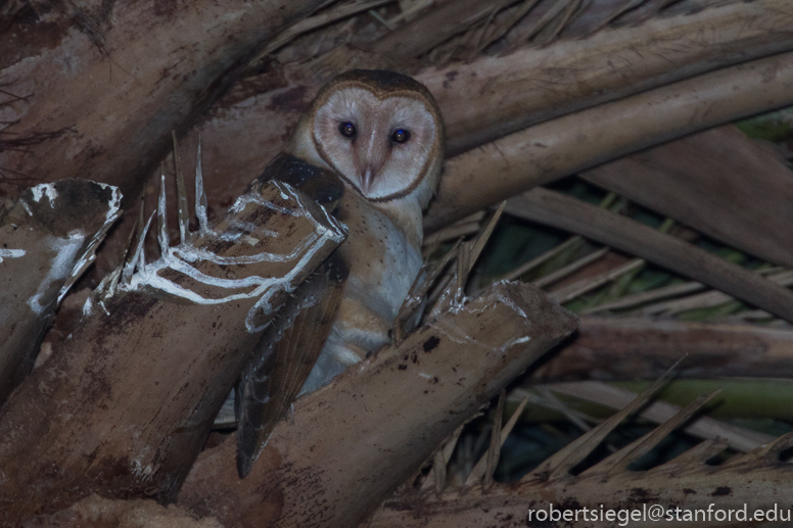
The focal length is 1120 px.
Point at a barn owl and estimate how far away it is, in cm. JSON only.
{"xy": [378, 250], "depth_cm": 89.9}
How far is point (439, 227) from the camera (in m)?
1.03
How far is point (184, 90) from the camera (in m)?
0.82
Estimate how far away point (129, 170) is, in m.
0.83
